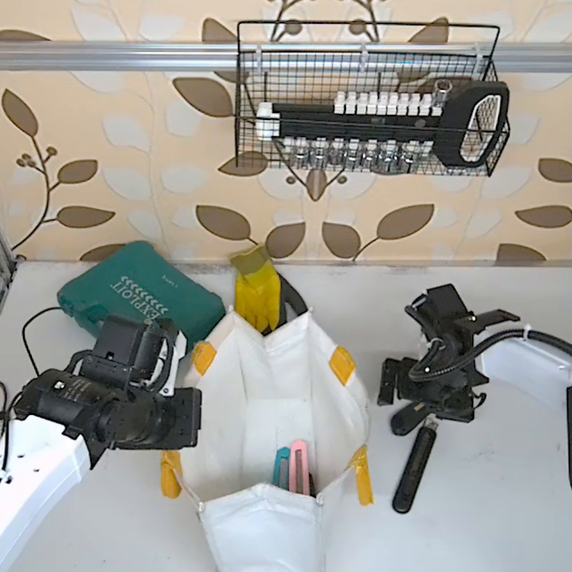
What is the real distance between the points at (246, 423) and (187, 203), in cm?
41.6
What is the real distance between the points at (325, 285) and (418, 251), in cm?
19.9
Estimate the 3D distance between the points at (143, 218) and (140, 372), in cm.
61.5
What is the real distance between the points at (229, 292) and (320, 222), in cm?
21.2
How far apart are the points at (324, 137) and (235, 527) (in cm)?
51.2
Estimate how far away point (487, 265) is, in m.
1.253
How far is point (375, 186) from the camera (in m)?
1.127
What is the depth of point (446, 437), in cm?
99.1
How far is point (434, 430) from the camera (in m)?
0.998
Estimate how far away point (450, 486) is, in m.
0.952
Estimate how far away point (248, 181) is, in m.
1.121
